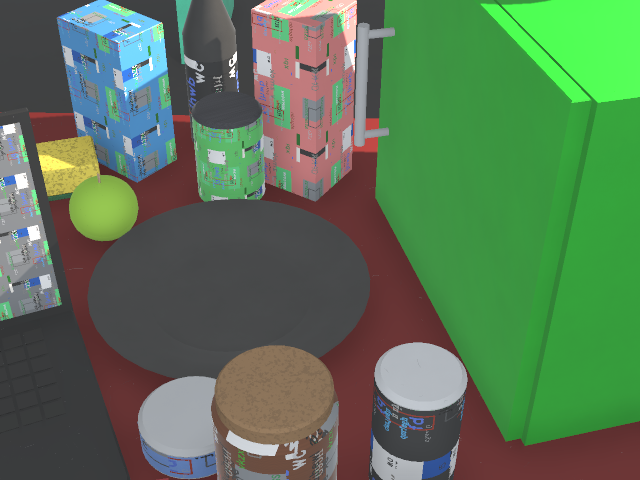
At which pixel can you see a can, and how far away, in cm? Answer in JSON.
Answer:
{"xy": [416, 413], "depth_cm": 64.7}

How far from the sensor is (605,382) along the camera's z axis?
0.75 metres

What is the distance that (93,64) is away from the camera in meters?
1.01

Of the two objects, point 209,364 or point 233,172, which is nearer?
point 209,364

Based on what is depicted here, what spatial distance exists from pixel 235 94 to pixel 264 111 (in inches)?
1.40

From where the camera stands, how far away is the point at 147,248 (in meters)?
0.95

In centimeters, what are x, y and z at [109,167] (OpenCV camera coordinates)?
(-24.3, -8.4, 108.7)

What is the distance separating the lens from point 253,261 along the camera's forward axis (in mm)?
950

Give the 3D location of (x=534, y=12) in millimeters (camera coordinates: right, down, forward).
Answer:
(154, -163, 676)

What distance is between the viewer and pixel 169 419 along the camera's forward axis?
0.74m

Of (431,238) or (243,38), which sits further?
(243,38)

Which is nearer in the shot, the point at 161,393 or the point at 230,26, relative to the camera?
the point at 161,393

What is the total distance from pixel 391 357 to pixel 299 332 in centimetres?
19.9

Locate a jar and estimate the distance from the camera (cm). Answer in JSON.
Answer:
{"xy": [275, 417], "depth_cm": 61.8}

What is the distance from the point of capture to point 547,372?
2.363ft

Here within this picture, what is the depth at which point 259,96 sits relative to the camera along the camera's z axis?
3.283 feet

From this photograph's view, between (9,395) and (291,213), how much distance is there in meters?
0.34

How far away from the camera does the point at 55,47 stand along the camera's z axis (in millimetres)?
3026

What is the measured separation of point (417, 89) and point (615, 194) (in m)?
0.27
